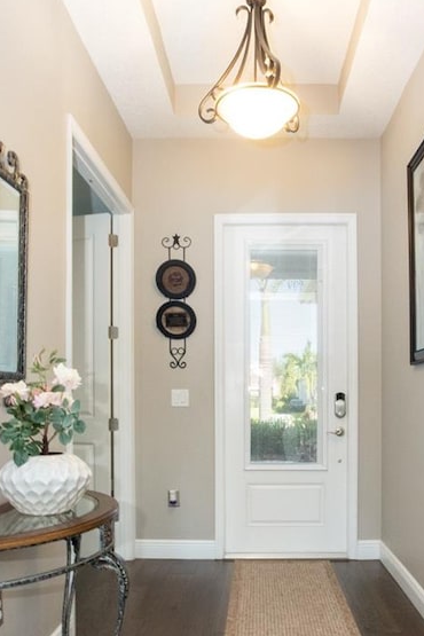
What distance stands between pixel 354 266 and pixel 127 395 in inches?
66.1

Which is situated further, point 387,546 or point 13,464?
point 387,546

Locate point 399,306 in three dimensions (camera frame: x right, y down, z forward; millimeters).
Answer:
(1093, -61, 3265)

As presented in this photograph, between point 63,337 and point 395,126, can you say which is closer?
point 63,337

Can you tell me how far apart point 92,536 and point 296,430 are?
145 centimetres

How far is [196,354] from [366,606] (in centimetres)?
181

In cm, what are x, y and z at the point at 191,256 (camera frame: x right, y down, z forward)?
(-12, -39, 379)

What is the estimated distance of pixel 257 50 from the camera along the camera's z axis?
2667 mm

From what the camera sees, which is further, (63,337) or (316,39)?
(316,39)

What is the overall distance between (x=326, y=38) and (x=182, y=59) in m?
0.79

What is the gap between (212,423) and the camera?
3.66 m

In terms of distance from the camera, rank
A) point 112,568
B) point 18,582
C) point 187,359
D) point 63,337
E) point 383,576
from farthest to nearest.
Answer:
point 187,359
point 383,576
point 63,337
point 112,568
point 18,582

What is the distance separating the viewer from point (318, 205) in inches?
148

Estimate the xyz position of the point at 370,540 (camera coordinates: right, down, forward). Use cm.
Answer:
(103, 145, 350)

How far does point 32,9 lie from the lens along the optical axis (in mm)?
2287

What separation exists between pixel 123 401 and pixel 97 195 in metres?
1.25

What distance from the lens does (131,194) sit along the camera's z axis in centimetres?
384

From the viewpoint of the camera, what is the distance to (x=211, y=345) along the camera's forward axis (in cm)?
370

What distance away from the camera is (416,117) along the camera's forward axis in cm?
299

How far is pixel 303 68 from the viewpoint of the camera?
3.40 meters

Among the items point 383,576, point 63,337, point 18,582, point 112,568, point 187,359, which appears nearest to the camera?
point 18,582

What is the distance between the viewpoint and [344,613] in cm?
262

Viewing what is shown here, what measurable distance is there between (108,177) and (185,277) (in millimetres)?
817
